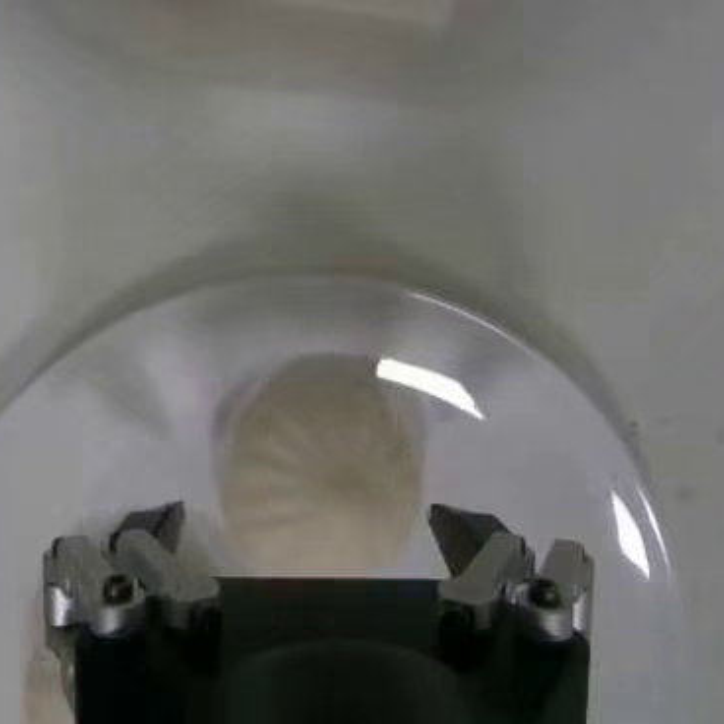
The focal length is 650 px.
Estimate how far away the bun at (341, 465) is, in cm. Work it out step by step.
Physical size ≈ 8.5 cm
Edge pixels: (219, 465), (422, 465)
Size in the image = 422 - 219 = 203 px
Depth = focal length × physical size / size in the image = 650 × 8.5 / 203 = 27.2 cm
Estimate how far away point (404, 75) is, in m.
0.277
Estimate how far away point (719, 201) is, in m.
0.297
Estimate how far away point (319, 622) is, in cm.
14.7
